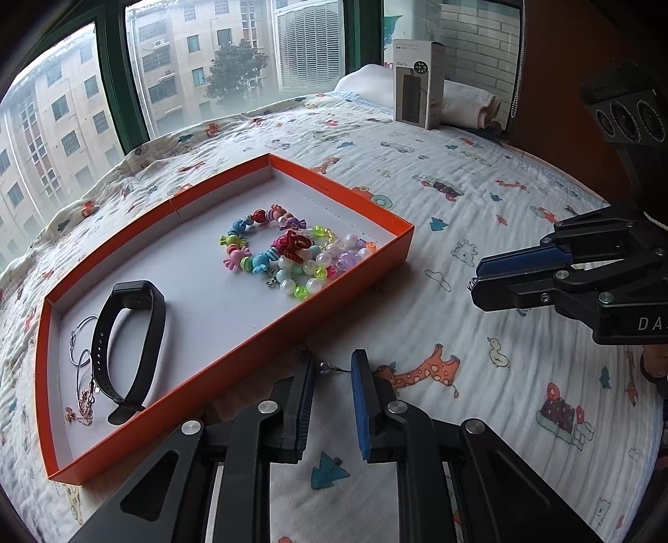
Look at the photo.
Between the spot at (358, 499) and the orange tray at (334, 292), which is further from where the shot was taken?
the orange tray at (334, 292)
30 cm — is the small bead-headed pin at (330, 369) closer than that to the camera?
yes
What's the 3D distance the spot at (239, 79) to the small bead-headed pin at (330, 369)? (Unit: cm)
approx. 59.9 cm
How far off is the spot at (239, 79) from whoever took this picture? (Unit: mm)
approx. 388 mm
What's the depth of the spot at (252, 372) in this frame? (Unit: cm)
approx. 12.6 cm
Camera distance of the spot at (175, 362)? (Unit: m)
approx. 0.131 m
